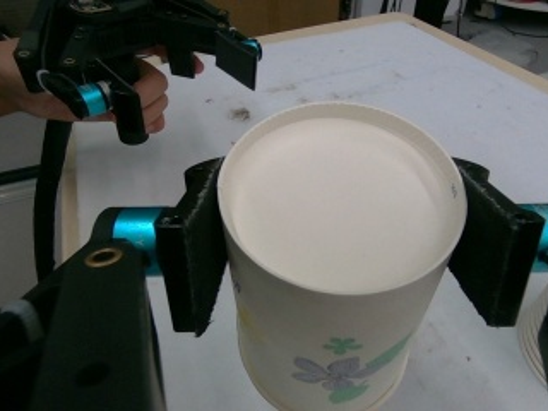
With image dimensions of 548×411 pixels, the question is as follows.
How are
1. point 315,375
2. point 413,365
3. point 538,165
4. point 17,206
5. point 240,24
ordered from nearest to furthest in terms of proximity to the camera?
point 315,375
point 413,365
point 538,165
point 17,206
point 240,24

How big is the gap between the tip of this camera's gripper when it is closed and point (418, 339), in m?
0.143

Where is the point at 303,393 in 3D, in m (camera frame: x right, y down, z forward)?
(0.009, 0.053, 0.104)

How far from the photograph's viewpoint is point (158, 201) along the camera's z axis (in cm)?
31.6

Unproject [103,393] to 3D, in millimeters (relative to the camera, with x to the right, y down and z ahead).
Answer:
(-20, 22, 46)

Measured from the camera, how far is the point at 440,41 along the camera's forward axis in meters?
0.528

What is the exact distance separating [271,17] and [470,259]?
201.1 centimetres

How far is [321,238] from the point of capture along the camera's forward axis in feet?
0.266

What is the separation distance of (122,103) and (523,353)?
254mm

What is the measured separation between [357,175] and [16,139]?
5.424 feet

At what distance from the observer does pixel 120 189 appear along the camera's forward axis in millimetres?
332

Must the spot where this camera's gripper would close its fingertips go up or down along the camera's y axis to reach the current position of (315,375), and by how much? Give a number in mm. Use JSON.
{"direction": "down", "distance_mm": 38}

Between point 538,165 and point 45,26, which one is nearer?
point 45,26

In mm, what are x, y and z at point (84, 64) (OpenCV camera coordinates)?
(-97, -73, 198)

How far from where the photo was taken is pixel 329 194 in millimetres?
87

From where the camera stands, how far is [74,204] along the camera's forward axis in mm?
322

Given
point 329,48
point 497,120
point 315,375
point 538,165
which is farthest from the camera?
point 329,48

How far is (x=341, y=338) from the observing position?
3.24 inches

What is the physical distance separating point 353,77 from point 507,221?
0.423 metres

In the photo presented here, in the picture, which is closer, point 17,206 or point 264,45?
point 264,45

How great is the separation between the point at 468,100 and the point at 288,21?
1694 mm

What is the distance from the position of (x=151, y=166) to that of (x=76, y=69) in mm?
162

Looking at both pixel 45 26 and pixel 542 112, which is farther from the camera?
pixel 542 112

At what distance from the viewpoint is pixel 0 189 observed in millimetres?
1233

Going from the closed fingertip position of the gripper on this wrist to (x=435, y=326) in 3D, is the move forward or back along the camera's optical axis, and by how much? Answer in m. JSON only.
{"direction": "forward", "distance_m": 0.107}

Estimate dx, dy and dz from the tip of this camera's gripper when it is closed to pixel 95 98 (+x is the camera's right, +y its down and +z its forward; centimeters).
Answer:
(-10.3, -5.8, 7.4)

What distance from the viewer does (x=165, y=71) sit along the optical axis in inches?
19.40
